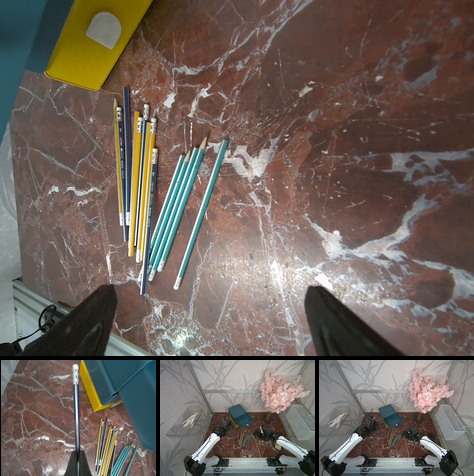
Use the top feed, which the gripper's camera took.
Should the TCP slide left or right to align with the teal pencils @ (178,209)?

left

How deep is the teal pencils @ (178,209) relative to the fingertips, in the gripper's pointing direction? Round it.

about 6 inches

